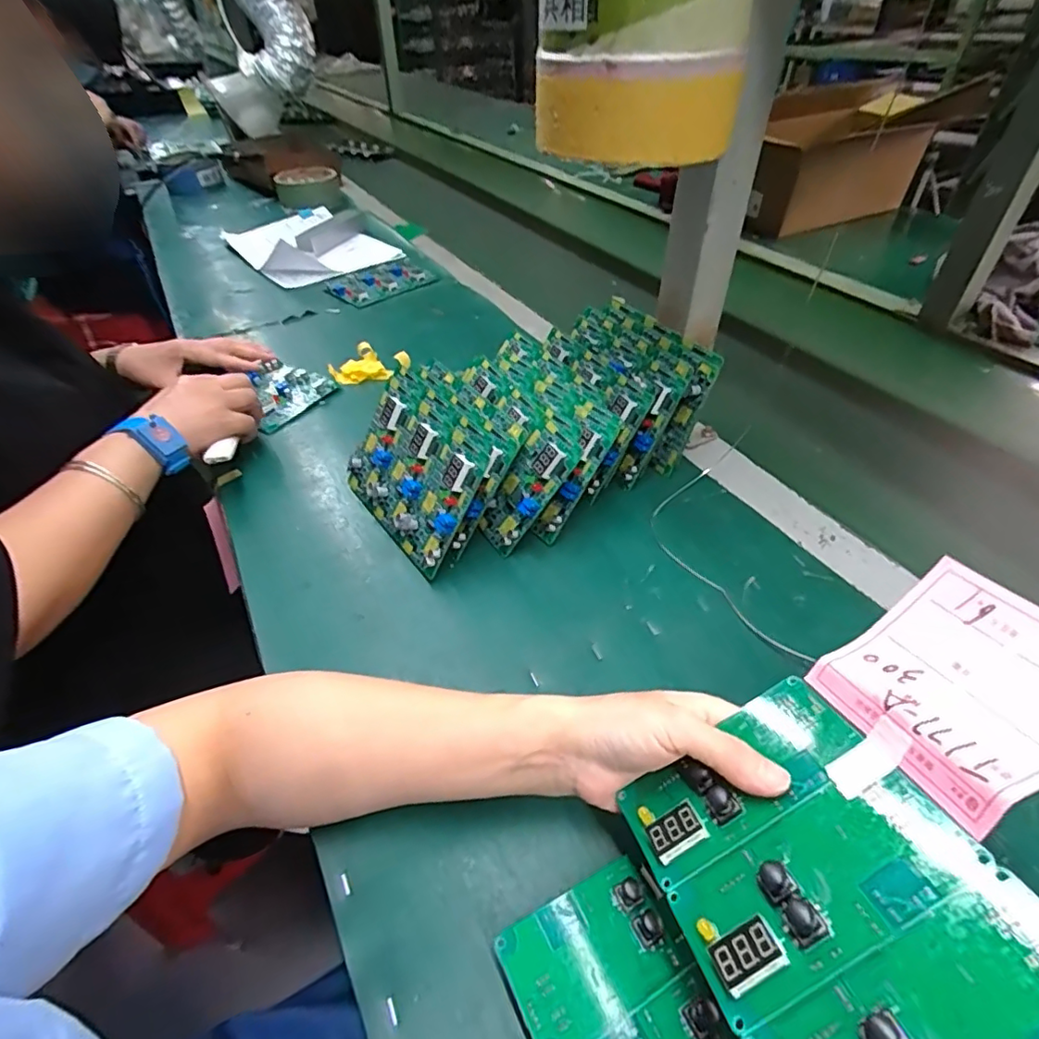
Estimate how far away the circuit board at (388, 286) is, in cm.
84.3
